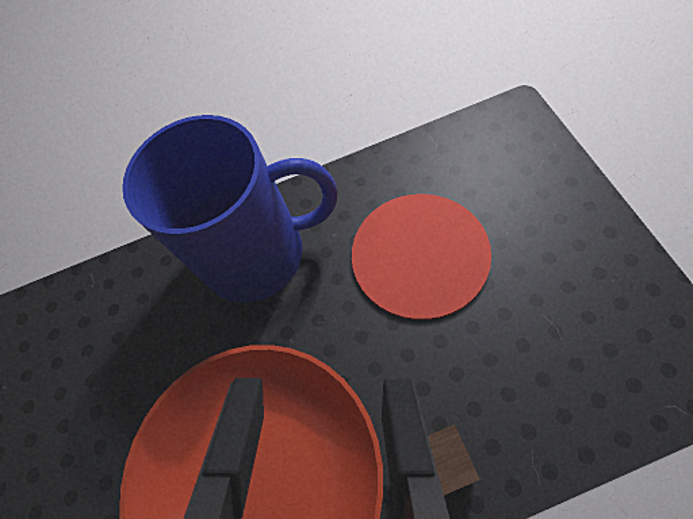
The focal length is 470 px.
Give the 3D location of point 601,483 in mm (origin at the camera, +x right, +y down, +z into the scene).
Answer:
(147, 129, 271)

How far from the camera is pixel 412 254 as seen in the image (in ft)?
1.123

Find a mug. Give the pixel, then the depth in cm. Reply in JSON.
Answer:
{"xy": [209, 183], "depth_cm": 33.5}

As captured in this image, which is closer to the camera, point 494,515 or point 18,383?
point 494,515

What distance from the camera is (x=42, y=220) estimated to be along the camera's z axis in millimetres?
406

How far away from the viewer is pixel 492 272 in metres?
0.333

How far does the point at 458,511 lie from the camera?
27.4cm

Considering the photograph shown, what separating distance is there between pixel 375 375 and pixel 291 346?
0.203 feet

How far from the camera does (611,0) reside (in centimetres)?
42.6

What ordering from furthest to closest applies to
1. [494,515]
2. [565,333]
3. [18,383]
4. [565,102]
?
[565,102] → [18,383] → [565,333] → [494,515]

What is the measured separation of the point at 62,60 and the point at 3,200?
17.2 cm

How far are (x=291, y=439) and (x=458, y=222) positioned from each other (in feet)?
0.626

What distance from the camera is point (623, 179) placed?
0.350 m

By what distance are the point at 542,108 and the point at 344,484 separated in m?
0.322

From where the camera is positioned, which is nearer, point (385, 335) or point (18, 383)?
point (385, 335)

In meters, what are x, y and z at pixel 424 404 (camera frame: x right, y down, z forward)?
(0.050, 0.093, 0.301)

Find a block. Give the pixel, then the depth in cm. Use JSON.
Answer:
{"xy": [452, 460], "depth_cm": 25.8}

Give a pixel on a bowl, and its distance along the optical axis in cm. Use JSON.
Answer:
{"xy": [295, 448], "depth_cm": 29.7}

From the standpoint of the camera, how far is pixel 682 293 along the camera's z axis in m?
0.309

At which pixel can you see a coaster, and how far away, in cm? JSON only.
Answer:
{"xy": [421, 257], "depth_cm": 34.0}

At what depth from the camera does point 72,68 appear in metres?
0.485
